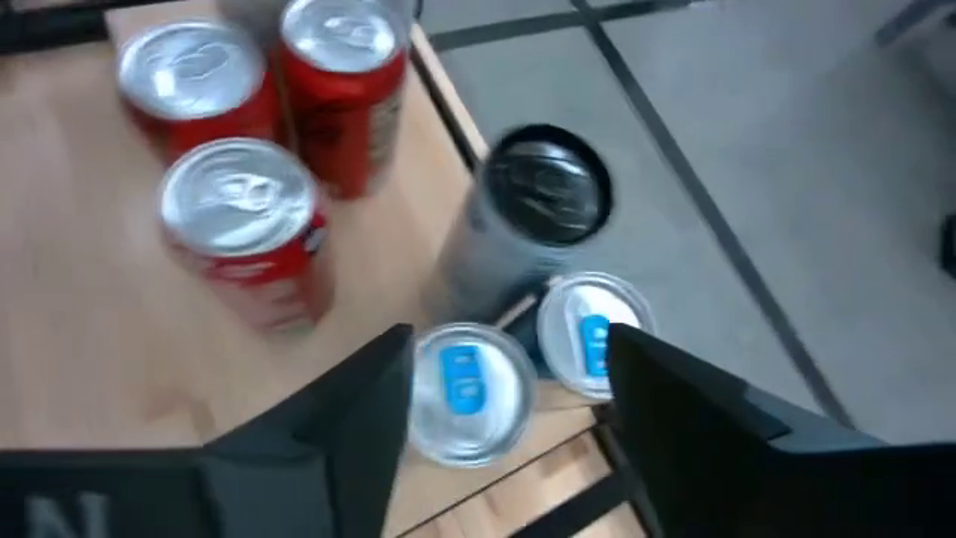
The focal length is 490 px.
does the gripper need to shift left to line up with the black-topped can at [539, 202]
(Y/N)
N

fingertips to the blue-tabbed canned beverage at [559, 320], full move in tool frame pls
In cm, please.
Right 2.3 cm, down 3.3 cm and forward 7.8 cm

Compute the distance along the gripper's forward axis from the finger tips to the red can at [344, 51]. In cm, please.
15.5 cm

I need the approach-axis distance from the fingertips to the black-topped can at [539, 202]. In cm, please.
8.8 cm

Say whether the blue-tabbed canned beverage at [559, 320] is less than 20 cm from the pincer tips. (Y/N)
Y

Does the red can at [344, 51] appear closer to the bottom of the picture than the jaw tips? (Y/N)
N

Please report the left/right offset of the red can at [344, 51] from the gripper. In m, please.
Left 0.072 m

